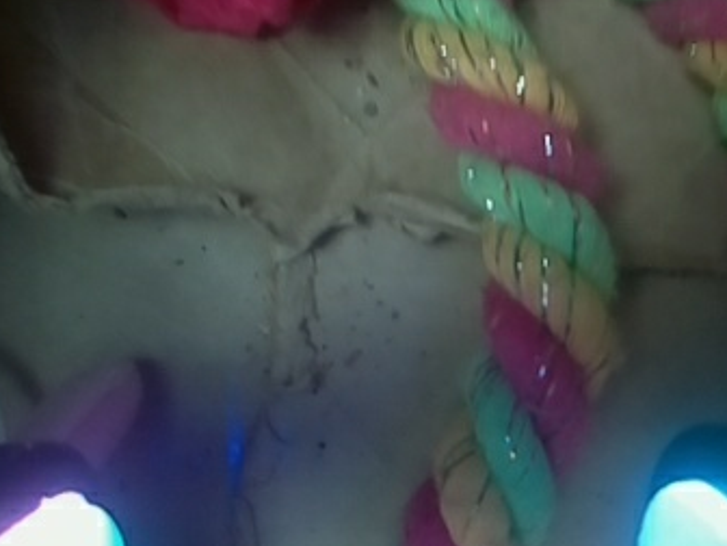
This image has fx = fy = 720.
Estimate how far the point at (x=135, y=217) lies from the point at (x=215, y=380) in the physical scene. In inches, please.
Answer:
1.2in.
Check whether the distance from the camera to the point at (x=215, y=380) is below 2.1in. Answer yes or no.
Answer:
No.
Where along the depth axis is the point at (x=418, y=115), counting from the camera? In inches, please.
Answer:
4.6in.
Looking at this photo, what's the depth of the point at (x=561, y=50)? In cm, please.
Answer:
12.3cm.
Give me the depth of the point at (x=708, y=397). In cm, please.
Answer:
11.2cm.
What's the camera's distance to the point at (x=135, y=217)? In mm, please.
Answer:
118mm.
